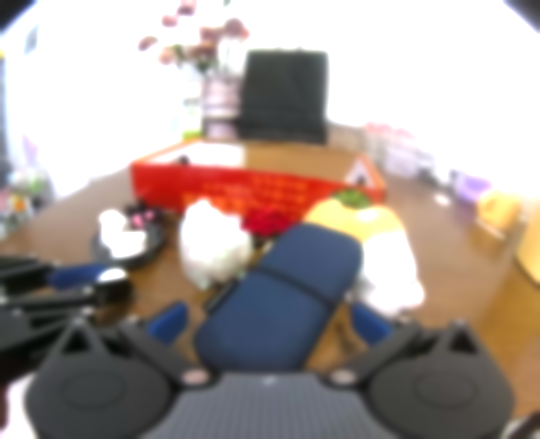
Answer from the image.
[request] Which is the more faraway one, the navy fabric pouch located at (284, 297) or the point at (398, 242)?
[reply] the point at (398, 242)
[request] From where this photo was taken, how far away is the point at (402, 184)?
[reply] 54.8 centimeters
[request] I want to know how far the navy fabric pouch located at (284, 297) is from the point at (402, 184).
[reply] 53.6 centimeters
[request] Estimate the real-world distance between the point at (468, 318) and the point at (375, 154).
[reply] 57.5 centimeters
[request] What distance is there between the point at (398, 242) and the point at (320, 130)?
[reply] 56.7 centimeters
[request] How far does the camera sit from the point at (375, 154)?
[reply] 64.5 centimeters
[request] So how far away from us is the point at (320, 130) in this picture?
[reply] 66.4 centimeters
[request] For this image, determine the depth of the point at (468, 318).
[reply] 18.5 centimeters
